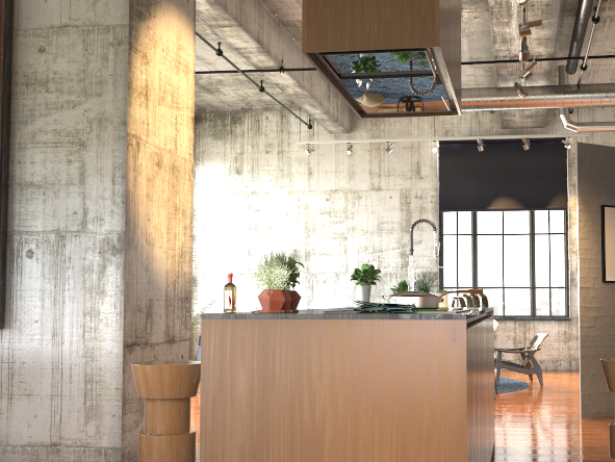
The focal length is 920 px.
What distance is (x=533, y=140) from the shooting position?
1751cm

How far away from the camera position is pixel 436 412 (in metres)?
4.11

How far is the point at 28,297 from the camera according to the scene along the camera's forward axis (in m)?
7.49

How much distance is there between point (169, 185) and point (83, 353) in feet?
5.61

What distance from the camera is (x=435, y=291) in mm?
17849

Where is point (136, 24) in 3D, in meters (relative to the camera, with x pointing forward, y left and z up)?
(7.62, 1.38, 1.67)

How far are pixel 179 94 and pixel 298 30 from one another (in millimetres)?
5415

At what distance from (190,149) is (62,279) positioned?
1966 millimetres

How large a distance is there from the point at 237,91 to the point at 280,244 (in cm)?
319

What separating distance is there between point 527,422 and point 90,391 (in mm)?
4827

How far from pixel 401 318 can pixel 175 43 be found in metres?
5.02

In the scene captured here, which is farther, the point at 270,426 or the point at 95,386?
the point at 95,386

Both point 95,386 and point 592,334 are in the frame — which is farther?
point 592,334

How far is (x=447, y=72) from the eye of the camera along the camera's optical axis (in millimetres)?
4772

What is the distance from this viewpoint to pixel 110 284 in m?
7.34

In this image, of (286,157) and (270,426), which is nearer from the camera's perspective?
(270,426)

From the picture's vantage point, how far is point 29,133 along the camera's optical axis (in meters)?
7.59

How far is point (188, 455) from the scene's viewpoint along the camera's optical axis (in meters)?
5.22

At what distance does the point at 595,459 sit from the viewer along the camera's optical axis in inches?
295

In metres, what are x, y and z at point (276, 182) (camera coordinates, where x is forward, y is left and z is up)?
(18.75, 0.62, 0.98)

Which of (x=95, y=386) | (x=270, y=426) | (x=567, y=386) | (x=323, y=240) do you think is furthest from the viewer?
(x=323, y=240)

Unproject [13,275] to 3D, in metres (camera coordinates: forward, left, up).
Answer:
(7.53, 2.33, -0.35)

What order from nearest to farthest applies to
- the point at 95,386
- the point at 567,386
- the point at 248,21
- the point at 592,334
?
the point at 95,386 < the point at 592,334 < the point at 248,21 < the point at 567,386
